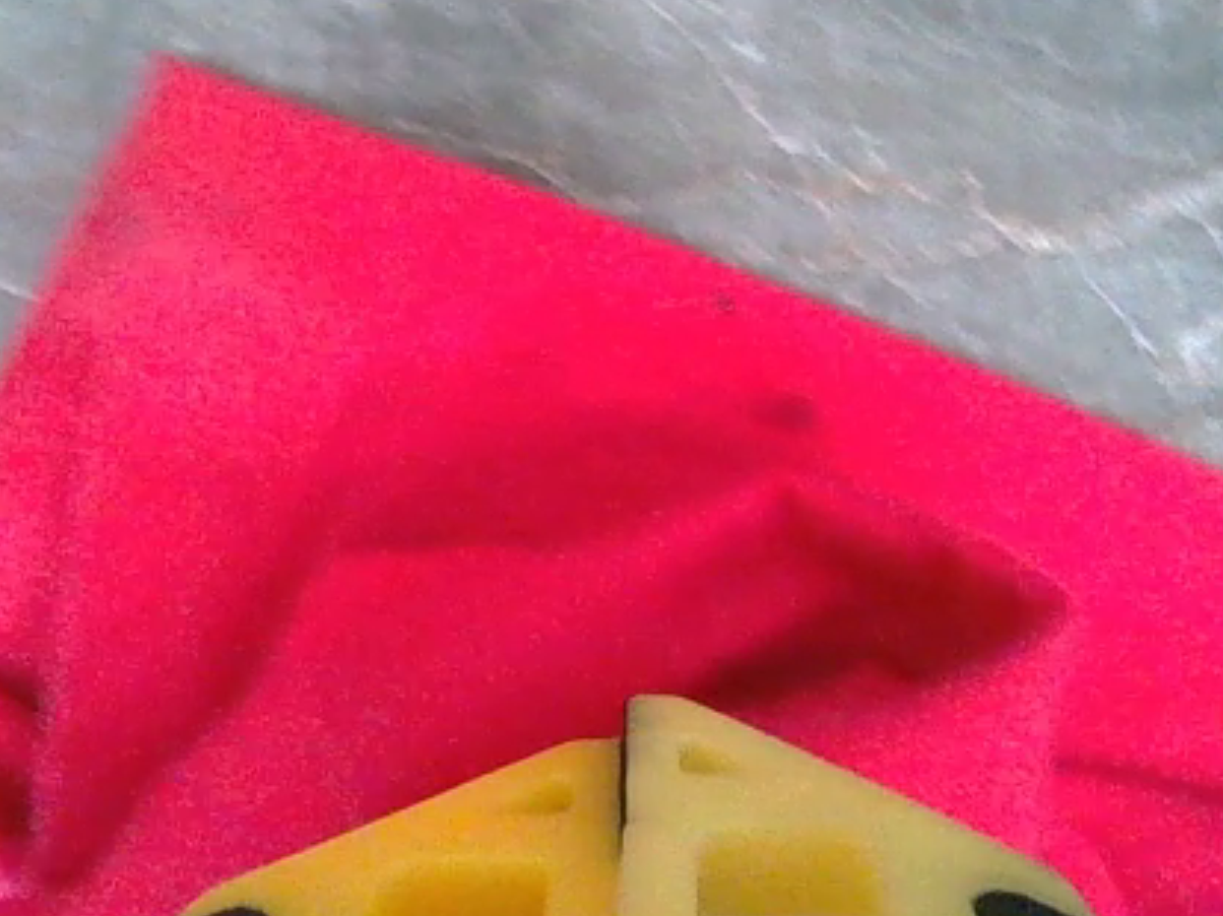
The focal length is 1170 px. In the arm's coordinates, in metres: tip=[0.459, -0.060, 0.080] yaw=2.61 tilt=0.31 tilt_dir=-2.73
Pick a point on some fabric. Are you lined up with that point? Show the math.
Fabric: pixel (370, 465)
Going straight down, the gripper lands at: (552, 542)
Error right in the picture ≈ -0.022 m
Error up in the picture ≈ 0.009 m
Picture right, in the arm's axes = (cos(yaw), sin(yaw)) = (cos(2.61), sin(2.61)) = (-0.862, 0.507)
Picture up, in the arm's axes = (-sin(yaw), cos(yaw)) = (-0.507, -0.862)
Move = error right * picture right + error up * picture up = -0.022 * (-0.862, 0.507) + 0.009 * (-0.507, -0.862) = (0.014, -0.019) m
New position = tip + move = (0.459, -0.060) + (0.014, -0.019) = (0.473, -0.079) m
Distance to move = sqrt(0.014^2 + (-0.019)^2) = 0.024 m
Lined up (within 0.02 m)? 0.024 >= 0.02, so no
